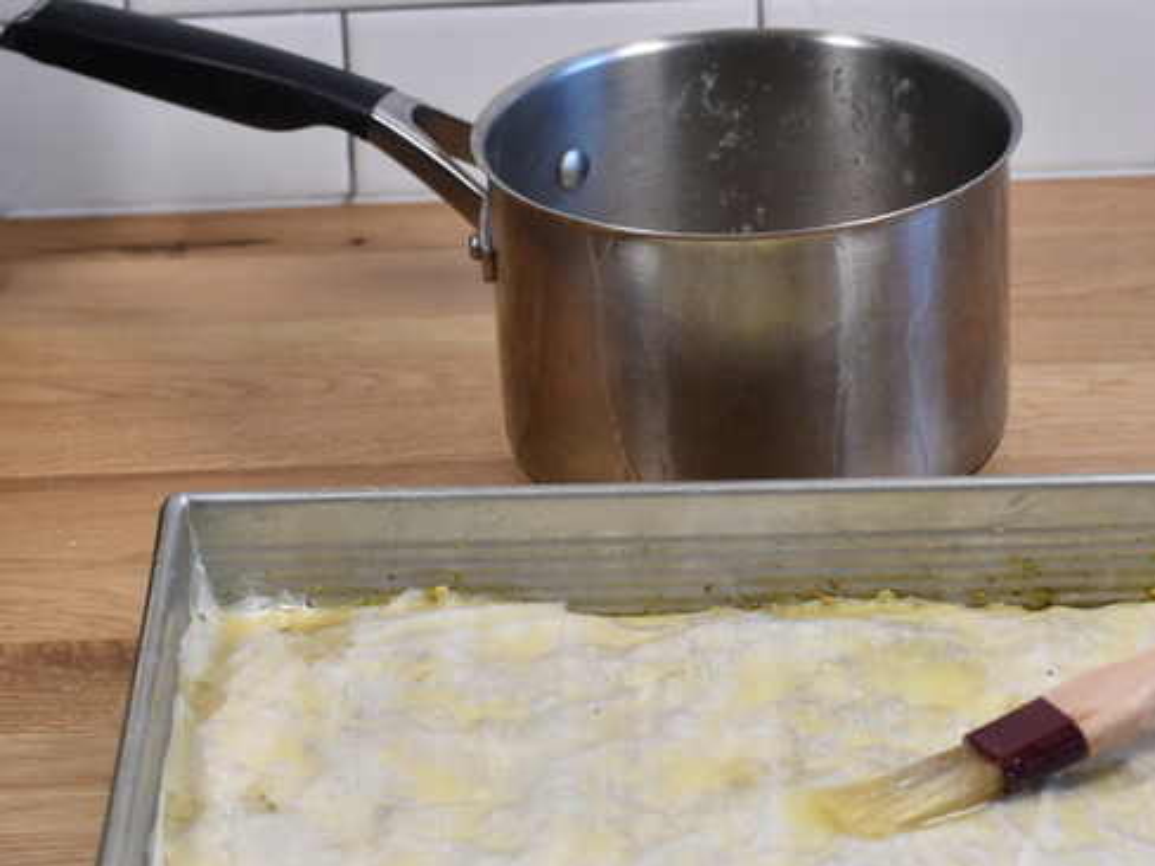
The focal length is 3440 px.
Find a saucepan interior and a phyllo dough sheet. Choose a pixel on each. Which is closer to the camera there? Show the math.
Saucepan interior: at (744, 131), depth ≈ 114.6 cm
Phyllo dough sheet: at (718, 770), depth ≈ 91.8 cm
Comparison: 91.8 < 114.6
Answer: phyllo dough sheet
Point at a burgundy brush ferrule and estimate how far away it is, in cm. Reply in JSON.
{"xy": [1030, 741], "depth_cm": 89.7}
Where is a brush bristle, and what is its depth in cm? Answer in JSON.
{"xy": [914, 793], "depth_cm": 89.6}
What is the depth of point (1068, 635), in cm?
97.1
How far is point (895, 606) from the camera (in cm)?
98.2
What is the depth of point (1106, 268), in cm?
128.0
